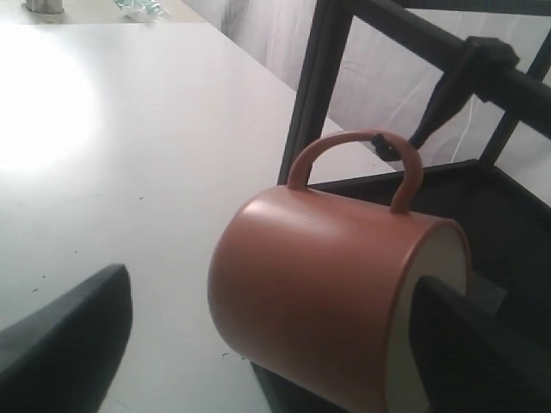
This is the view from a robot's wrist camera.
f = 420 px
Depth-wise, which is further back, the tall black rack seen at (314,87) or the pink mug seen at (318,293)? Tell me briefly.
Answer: The farther one is the tall black rack.
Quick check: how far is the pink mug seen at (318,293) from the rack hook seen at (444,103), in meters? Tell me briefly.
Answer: About 0.078 meters.
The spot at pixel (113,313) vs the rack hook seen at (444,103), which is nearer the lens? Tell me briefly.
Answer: Should be the spot at pixel (113,313).
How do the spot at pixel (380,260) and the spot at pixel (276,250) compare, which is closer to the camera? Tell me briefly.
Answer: I'd say the spot at pixel (380,260).
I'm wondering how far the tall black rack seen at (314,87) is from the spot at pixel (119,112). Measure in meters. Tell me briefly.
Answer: It comes to 0.551 meters.
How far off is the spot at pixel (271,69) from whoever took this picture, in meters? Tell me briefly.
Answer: That's 1.103 meters.
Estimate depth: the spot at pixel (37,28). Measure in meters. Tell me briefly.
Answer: Around 0.919 meters.
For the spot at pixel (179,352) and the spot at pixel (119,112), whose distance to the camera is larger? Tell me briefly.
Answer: The spot at pixel (119,112), I'd say.
